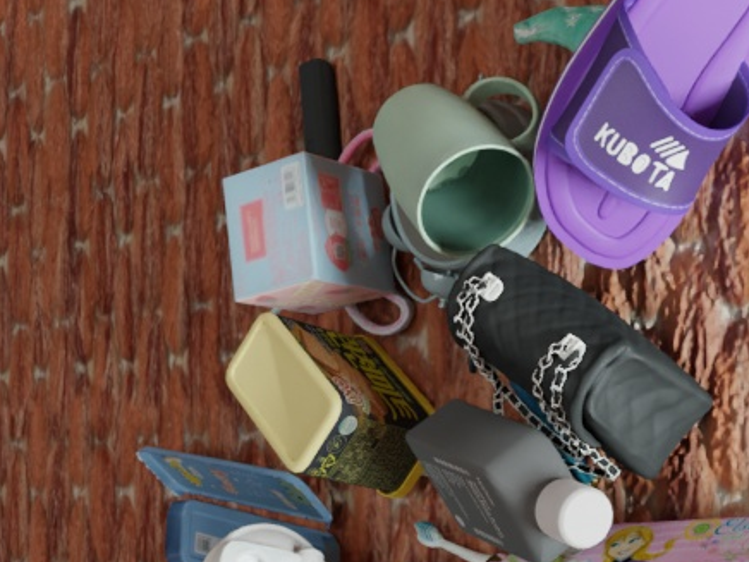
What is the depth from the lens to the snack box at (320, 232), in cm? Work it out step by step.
Edge pixels: (227, 248), (389, 249)
Real span parallel to the image plane: about 11.6 cm
Span in pixels = sqrt((389 - 227)^2 + (249 - 248)^2) = 162 px
Focal length: about 1580 px
Distance from the camera = focal length * real span / span in pixels = 1580 * 11.6 / 162 = 113.1 cm
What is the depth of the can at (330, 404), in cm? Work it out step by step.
Edge pixels: (230, 359), (433, 411)
Real span parallel to the image plane: about 15.0 cm
Span in pixels = sqrt((433 - 230)^2 + (411 - 359)^2) = 210 px
Distance from the camera = focal length * real span / span in pixels = 1580 * 15.0 / 210 = 112.9 cm
